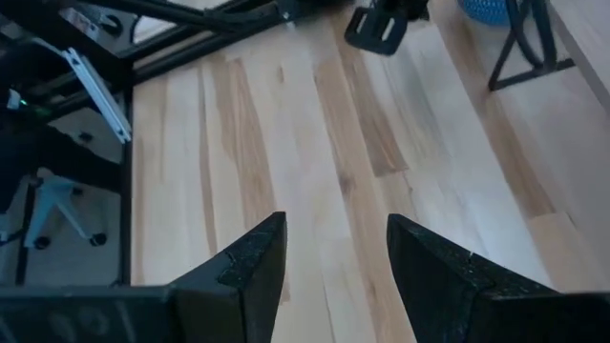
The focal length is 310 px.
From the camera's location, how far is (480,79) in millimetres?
376

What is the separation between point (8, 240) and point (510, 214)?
2280mm

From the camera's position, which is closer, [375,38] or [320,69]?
[375,38]

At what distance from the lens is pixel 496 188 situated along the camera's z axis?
0.33m

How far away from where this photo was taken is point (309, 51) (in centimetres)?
46.9

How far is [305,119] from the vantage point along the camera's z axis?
0.44 metres

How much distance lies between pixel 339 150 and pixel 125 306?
0.38 m

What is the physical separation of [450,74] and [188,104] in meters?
0.40

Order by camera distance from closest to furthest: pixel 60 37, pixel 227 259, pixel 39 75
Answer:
pixel 227 259 → pixel 60 37 → pixel 39 75

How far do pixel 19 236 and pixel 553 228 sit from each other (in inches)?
88.74

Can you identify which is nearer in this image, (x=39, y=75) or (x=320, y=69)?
(x=320, y=69)

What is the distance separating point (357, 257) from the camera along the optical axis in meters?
0.36

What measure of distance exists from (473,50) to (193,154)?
1.365 feet

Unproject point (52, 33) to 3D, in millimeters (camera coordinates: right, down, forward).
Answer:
(-361, -197, 442)

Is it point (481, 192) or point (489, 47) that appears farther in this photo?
point (489, 47)

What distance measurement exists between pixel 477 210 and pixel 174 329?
0.36 m

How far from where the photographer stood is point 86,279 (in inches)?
57.07

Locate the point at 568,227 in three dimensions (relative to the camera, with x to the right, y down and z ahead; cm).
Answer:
(26.2, 5.5, 30.2)

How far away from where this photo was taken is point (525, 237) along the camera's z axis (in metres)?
0.31

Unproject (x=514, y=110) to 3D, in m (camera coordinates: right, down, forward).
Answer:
(0.241, -0.070, 0.353)

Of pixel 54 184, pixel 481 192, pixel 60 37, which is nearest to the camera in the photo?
pixel 481 192

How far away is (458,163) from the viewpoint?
35.4cm

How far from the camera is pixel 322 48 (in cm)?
46.4
